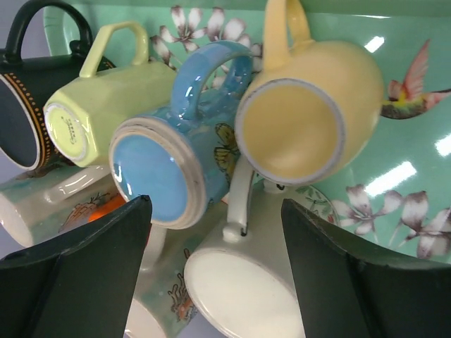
Which direction and how far sideways to align the fingertips with the cream mug at (x=238, y=277)?
=> Around 1.5 cm right.
right of the claw: the yellow mug at (x=87, y=109)? (yes/no)
=> no
Is the blue butterfly mug at (x=174, y=153) on the gripper's line, within 1 cm? (yes/no)
=> no
Give the along-axis distance from the fingertip plane to the blue butterfly mug at (x=174, y=153).
=> Estimated 2.9 cm.
